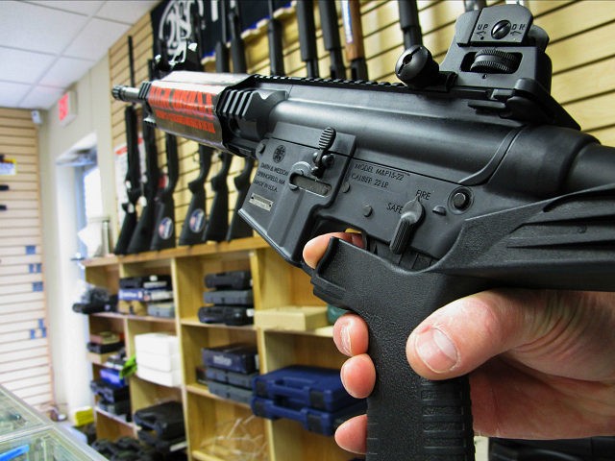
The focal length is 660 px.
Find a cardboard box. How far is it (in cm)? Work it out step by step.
Pixel: (291, 318)
Opposite edges: (254, 319), (326, 317)
Span in the image = sqrt((326 - 254)**2 + (319 - 317)**2) = 72 px
Real span ~ 26.4 cm
Depth = focal length * real span / span in the image = 660 * 26.4 / 72 = 242.0 cm
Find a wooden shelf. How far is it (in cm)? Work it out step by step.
Pixel: (180, 252)
Opposite edges: (82, 263), (264, 242)
Span in the image = sqrt((264 - 82)**2 + (263 - 242)**2) = 183 px
Real span ~ 79.7 cm
Depth = focal length * real span / span in the image = 660 * 79.7 / 183 = 287.4 cm
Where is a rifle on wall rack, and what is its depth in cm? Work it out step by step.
Pixel: (199, 181)
Opposite edges: (195, 243), (197, 9)
Span in the image = sqrt((197 - 195)**2 + (243 - 9)**2) = 234 px
Real span ~ 103.0 cm
Depth = focal length * real span / span in the image = 660 * 103.0 / 234 = 290.5 cm
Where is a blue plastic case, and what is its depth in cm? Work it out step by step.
Pixel: (306, 414)
Opposite edges: (251, 407), (363, 412)
Span in the image = sqrt((363 - 251)**2 + (412 - 407)**2) = 112 px
Real span ~ 39.4 cm
Depth = focal length * real span / span in the image = 660 * 39.4 / 112 = 232.2 cm
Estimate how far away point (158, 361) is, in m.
3.246
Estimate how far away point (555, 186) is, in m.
1.221
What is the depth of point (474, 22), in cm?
130.1
